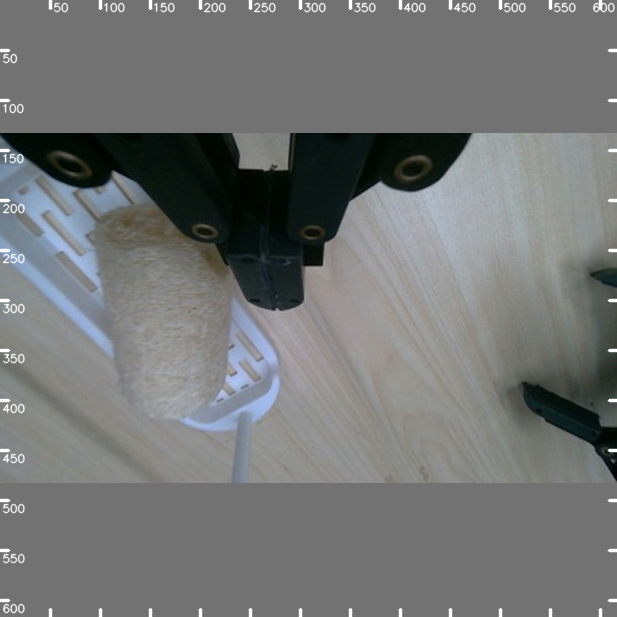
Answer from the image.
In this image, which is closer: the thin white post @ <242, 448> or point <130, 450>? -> The thin white post @ <242, 448>
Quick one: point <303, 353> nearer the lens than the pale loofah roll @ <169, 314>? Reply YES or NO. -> NO
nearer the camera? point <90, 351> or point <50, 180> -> Point <50, 180>
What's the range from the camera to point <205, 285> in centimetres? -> 13.0 centimeters
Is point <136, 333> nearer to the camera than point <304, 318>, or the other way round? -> Point <136, 333>
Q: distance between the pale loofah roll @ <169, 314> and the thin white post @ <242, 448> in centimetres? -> 7.9 centimeters
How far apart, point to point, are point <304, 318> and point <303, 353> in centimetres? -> 2.3 centimeters
